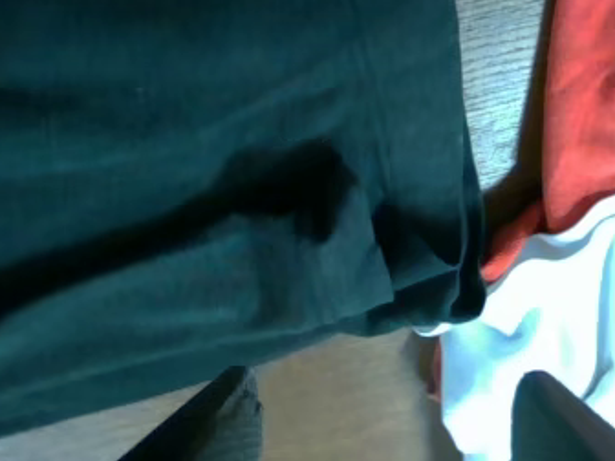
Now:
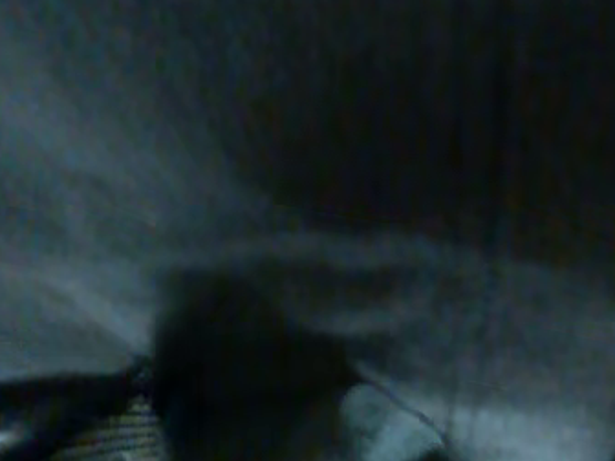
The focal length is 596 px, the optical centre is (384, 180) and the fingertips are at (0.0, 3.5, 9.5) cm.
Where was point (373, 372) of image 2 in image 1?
[341, 149]
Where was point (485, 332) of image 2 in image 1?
[380, 105]
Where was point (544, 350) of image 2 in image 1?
[406, 107]
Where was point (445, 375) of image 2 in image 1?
[370, 138]
